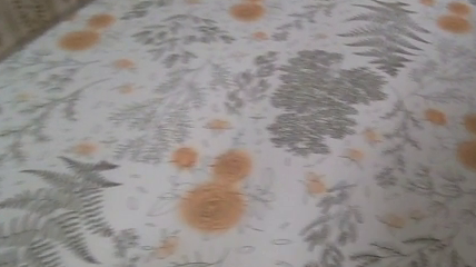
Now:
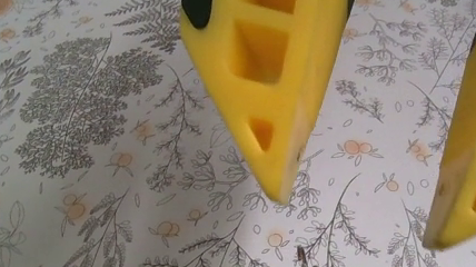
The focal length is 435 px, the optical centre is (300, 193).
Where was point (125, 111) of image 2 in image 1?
[355, 116]
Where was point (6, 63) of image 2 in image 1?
[259, 58]
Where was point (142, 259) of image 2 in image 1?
[371, 240]
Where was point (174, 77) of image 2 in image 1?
[397, 97]
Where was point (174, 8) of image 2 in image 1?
[397, 41]
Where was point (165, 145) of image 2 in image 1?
[390, 151]
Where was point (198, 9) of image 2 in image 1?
moved
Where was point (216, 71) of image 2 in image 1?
moved
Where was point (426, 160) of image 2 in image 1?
out of view
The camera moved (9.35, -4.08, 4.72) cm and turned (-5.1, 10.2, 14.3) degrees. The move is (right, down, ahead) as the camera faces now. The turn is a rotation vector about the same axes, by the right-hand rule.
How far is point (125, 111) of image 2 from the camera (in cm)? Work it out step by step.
In image 1: (355, 116)
Lens distortion: small
With the camera's turn undone = (355, 116) rotated by (5.1, -10.2, -14.3) degrees = (252, 74)
Shift in x = 252 - 125 = 127 px
Pixels from centre = 252 - 300 = -48 px
Depth = (focal length * move right - pixels from centre * move ahead) / shift = (435 * 9.35 - (-48) * 4.72) / 127 = (4067.25 - (-226.56)) / 127 = 4293.81 / 127 = 33.8 cm
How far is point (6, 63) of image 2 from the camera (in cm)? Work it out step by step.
In image 1: (259, 58)
Lens distortion: too large to triangulate
Depth ~ 35.8 cm
